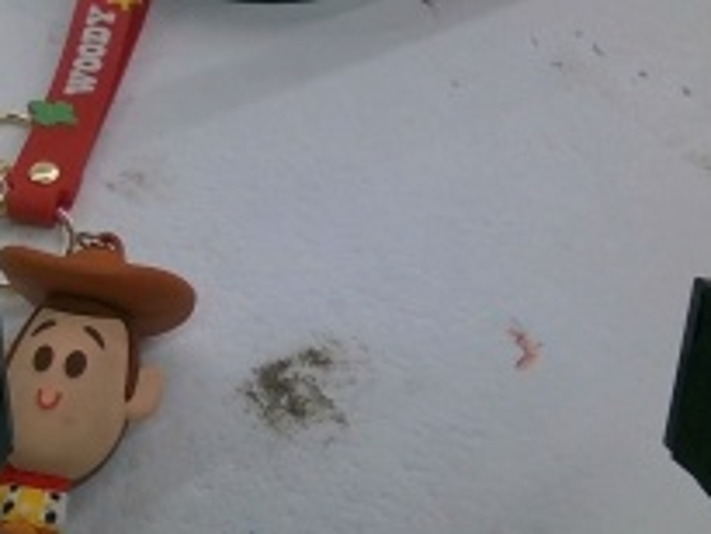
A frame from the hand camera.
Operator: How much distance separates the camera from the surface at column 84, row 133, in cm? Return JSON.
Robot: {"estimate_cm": 19.8}
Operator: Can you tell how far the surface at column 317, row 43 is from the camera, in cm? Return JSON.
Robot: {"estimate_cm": 24.5}
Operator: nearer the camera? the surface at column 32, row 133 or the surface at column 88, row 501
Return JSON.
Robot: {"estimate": "surface at column 88, row 501"}
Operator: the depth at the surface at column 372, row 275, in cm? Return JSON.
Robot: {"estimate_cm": 19.2}
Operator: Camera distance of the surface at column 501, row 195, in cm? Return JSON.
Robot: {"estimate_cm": 21.5}
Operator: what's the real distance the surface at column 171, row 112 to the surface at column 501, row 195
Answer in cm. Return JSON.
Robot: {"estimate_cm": 9.7}
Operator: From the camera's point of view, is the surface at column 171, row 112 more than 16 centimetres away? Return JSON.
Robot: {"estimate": true}
